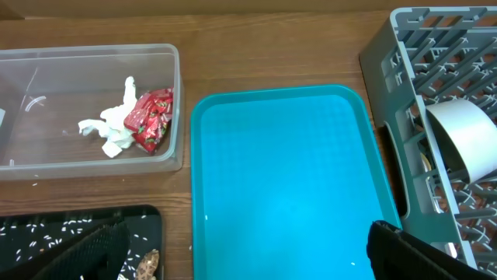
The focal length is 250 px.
The in-plane displacement between the gripper axis and the black tray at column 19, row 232 amounts to 33.8cm to the left and 21.3cm down.
Projected onto the approach axis, the distance from the fingertips to the black tray comes to 20.0cm.
The side of the gripper that the white cup is on is the right.
In camera coordinates, the white cup has a depth of 30.1cm.
